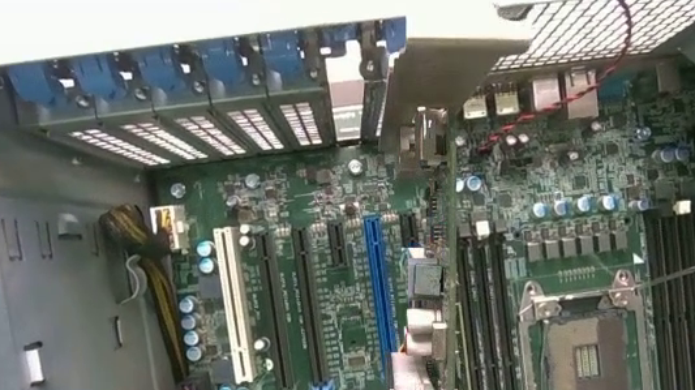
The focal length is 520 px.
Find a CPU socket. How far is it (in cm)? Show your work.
Location: (580, 361)
Edge pixels: (524, 372), (648, 356)
Apparent size = √((648 - 524)² + (372 - 356)²) = 125 px
Actual size ≈ 7.7 cm
Depth = focal length · actual size / apparent size = 520 · 7.7 / 125 = 32.0 cm
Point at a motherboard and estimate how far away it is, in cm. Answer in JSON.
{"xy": [326, 329], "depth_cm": 29.7}
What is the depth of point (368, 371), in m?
0.299
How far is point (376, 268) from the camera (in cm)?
29.2
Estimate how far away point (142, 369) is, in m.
0.255
